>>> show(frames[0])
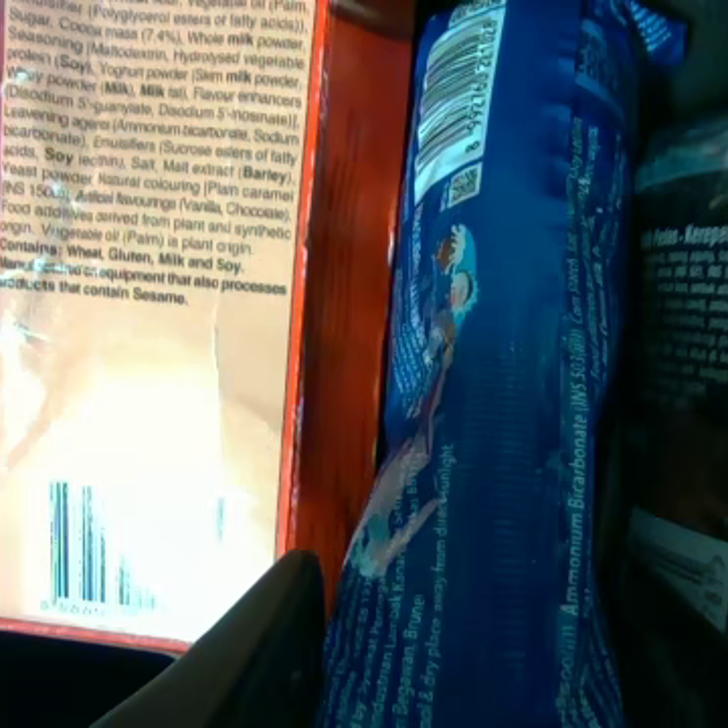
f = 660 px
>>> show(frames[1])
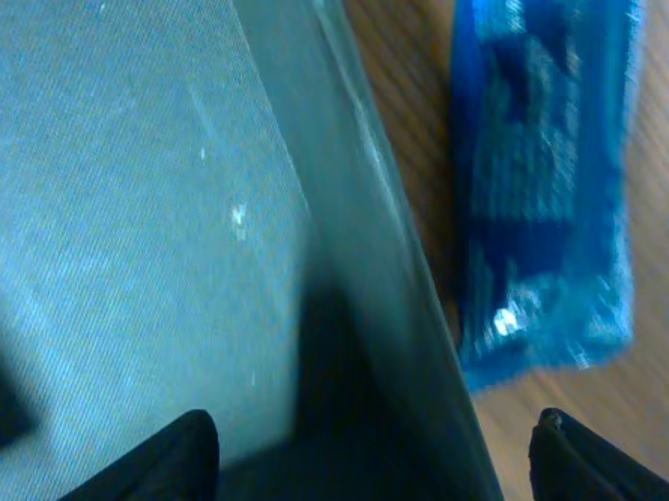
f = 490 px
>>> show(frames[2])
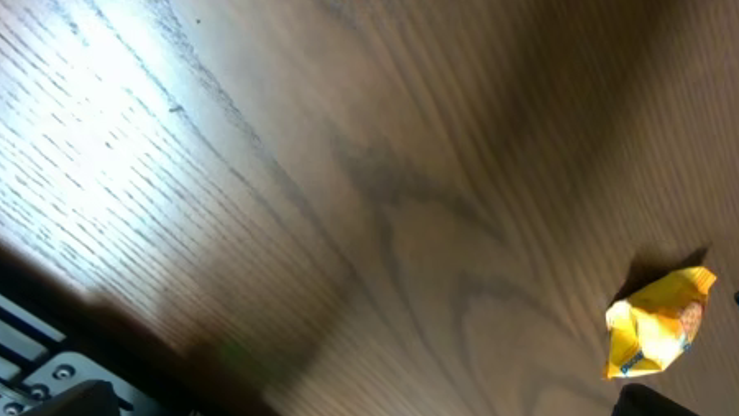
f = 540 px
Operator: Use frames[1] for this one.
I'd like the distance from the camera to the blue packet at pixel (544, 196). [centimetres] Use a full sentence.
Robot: Measured from the camera, the blue packet at pixel (544, 196) is 12.2 centimetres away.
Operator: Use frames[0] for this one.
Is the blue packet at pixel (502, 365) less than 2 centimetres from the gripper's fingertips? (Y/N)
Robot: N
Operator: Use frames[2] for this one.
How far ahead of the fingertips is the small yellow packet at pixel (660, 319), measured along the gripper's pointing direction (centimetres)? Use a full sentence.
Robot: Looking down the gripper's axis, the fingertips are behind the small yellow packet at pixel (660, 319) by 19.4 centimetres.
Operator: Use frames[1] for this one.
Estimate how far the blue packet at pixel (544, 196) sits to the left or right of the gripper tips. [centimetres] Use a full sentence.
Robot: Lining my fingers up with the blue packet at pixel (544, 196) takes a sideways move of 4.4 centimetres right.
